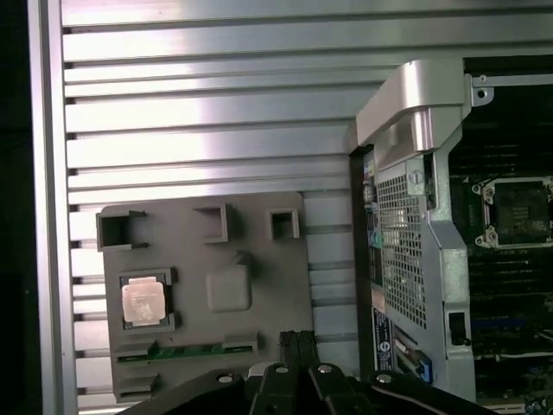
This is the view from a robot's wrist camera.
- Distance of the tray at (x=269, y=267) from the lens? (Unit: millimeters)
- The tray at (x=269, y=267) sits about 370 mm away.
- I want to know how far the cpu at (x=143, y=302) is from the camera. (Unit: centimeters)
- 34.9 cm from the camera.
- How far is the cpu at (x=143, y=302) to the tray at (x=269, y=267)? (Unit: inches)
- Around 5.3 in, point to point.
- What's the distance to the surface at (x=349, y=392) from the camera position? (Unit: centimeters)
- Estimated at 10.3 cm.
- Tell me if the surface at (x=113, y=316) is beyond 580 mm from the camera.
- No
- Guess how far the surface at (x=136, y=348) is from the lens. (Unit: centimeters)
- Estimated at 34.5 cm.
